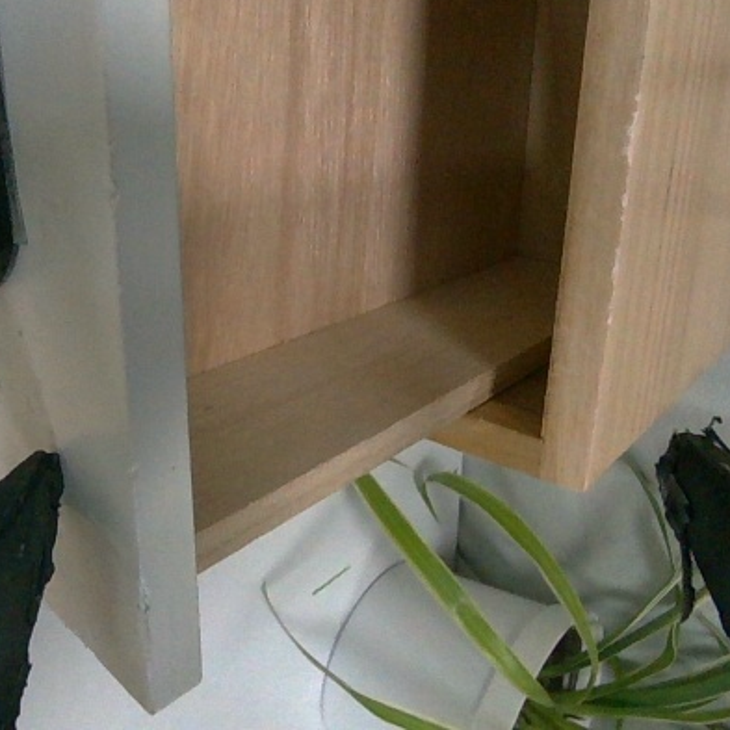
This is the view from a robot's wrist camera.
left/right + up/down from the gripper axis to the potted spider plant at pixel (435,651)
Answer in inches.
The gripper should go 3.6 inches to the right and 13.7 inches down.
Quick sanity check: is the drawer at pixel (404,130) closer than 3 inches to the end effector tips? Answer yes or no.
no
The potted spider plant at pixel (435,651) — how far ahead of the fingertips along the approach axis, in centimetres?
20.7 centimetres ahead.
